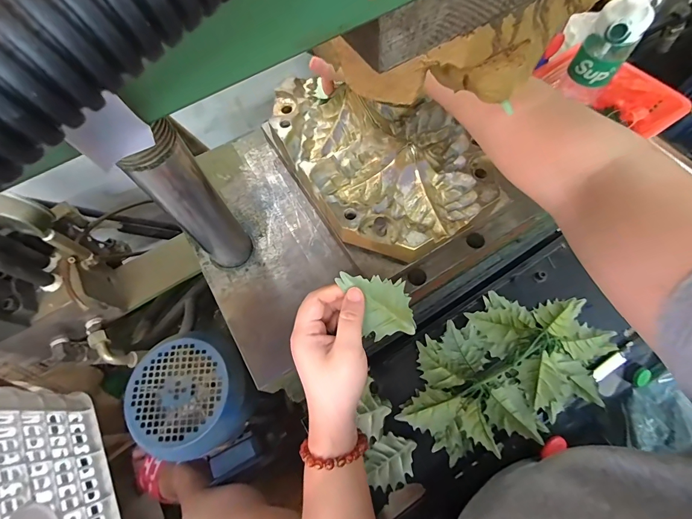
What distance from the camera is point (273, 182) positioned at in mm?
464

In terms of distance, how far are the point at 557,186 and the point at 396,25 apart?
221 mm

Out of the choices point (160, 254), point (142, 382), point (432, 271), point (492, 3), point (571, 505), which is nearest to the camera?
point (492, 3)

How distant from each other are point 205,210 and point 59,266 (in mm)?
391

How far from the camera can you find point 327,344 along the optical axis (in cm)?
29.5

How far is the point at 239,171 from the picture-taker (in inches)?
18.75

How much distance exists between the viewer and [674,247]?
9.11 inches

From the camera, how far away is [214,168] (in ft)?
1.578

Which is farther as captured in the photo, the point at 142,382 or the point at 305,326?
the point at 142,382

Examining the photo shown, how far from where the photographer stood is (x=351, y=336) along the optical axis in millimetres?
285

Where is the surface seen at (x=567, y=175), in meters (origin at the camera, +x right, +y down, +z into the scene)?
(0.173, -0.065, 0.269)

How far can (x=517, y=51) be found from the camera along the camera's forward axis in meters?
0.175

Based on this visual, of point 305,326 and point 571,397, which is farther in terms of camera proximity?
point 571,397

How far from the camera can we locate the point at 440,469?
416 mm

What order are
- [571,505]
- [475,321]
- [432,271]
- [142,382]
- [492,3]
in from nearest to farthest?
[492,3]
[571,505]
[432,271]
[475,321]
[142,382]

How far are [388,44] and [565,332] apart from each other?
0.482 meters

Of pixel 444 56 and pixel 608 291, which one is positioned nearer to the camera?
pixel 444 56

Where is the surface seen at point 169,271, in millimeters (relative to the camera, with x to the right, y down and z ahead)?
(-390, 26, 758)

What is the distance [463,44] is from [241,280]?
33.7 cm

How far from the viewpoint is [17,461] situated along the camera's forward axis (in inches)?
18.54

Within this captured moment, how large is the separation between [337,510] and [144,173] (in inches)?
12.14

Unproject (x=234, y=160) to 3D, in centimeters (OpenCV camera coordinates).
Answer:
(-15.7, -14.0, 48.5)

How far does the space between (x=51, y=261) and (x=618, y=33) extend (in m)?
0.941
